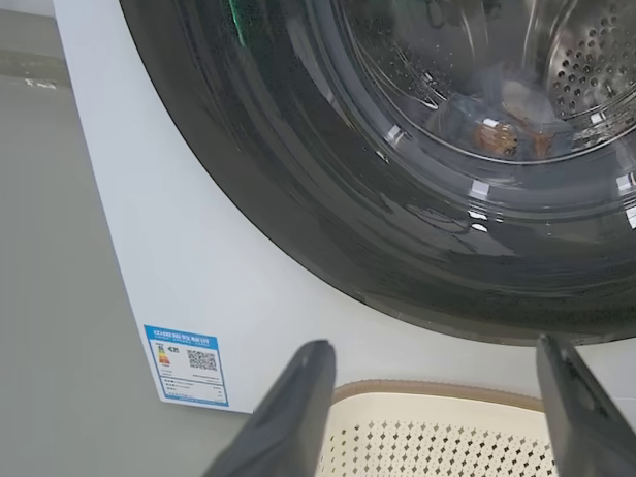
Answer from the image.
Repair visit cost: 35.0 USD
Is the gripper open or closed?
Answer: The gripper is open, with a wide gap between its two fingers.
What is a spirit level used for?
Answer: Checking whether a surface is level or plumb.
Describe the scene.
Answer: A white front-loading machine with a large dark round door fills most of the view, with a blue and white label near its lower corner. A cream container with rows of small holes sits at the bottom, between two dark gripper fingers. A plain grey surface is visible on the left.
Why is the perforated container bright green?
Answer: It isn't green; it's cream.
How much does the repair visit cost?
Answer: The repair visit costs 35.0 USD.
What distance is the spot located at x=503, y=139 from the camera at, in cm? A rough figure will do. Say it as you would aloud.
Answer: thirty-three centimetres
